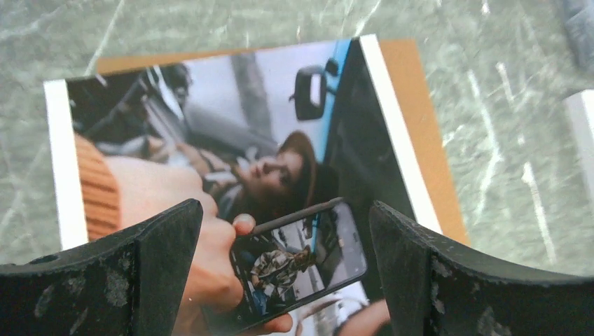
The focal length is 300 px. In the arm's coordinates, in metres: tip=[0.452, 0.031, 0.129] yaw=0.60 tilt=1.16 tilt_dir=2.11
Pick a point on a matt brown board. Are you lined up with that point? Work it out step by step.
Matt brown board: at (426, 139)
Where the gripper would land if lowered vertically: (271, 224)
Offset right in the image ≈ 0.147 m
Offset up in the image ≈ 0.084 m
Image right, in the arm's axes = (cos(yaw), sin(yaw)) = (cos(0.60), sin(0.60)) = (0.825, 0.565)
Image up, in the arm's axes = (-sin(yaw), cos(yaw)) = (-0.565, 0.825)
Move = offset right * image right + offset up * image up = 0.147 * (0.825, 0.565) + 0.084 * (-0.565, 0.825) = (0.074, 0.152) m
Target = tip + move = (0.452, 0.031) + (0.074, 0.152) = (0.526, 0.183) m
Length of the move = sqrt(0.074^2 + 0.152^2) = 0.169 m
Lined up (within 0.02 m)? 0.169 >= 0.02, so no
